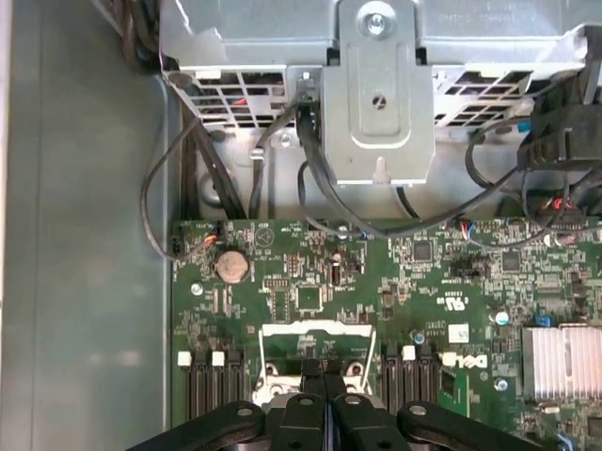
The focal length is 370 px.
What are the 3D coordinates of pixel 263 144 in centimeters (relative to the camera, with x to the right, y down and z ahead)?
(-2.4, -5.9, 25.7)

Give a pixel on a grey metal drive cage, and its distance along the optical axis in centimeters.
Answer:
(376,94), 16.3 centimeters

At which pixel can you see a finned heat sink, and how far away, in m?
[563,361], 0.228 m

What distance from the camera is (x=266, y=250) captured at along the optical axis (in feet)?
0.794

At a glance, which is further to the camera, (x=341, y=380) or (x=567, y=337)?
(x=567, y=337)

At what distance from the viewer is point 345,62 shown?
0.164 metres

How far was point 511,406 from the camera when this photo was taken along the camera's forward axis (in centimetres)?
23.7

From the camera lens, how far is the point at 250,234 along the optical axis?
9.55 inches

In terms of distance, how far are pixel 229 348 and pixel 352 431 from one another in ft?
0.520

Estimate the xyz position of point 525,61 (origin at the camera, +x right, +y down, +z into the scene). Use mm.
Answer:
(103, -76, 167)

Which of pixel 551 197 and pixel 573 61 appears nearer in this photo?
pixel 573 61

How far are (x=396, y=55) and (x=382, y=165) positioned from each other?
5.0cm

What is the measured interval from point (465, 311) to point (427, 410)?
0.151 meters

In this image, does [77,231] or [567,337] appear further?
[567,337]

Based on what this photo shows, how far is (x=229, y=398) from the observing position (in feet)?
0.769

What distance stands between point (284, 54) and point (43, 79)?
94 mm

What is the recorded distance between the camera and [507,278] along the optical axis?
9.48 inches

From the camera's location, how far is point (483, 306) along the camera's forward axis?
24.0 cm

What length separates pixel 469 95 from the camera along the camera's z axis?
0.200 metres
